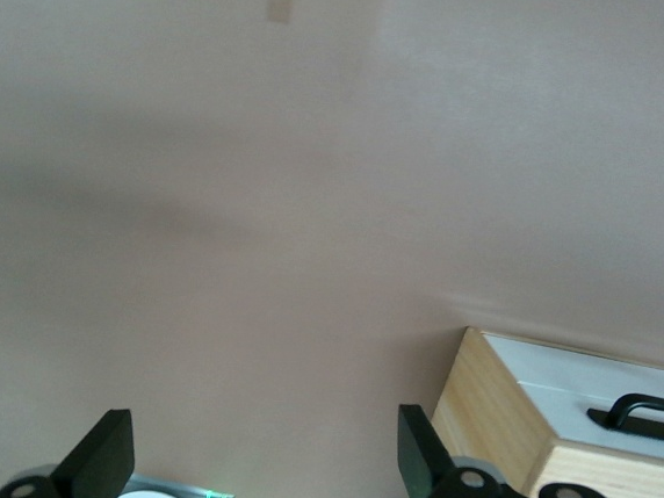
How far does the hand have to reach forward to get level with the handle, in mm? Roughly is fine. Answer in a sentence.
I'd say 246 millimetres.
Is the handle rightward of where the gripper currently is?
Yes.
